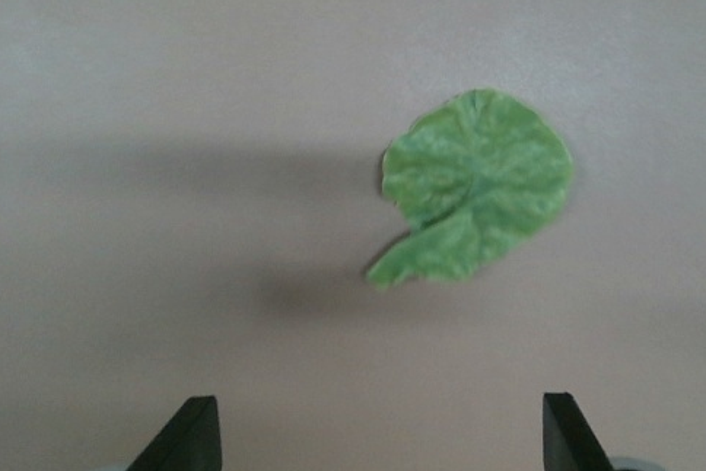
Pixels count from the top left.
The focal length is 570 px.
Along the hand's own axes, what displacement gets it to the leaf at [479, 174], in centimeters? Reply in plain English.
The TCP reaches the leaf at [479, 174] after a tool-frame translation of 5.0 centimeters to the right, 5.2 centimeters up and 19.9 centimeters forward.
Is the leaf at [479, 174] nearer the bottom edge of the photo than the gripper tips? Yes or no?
No.
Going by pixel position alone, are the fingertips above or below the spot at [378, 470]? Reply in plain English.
The fingertips appear above the spot at [378, 470] in the 2D image.
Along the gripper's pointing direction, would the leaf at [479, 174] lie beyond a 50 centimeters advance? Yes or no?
No.
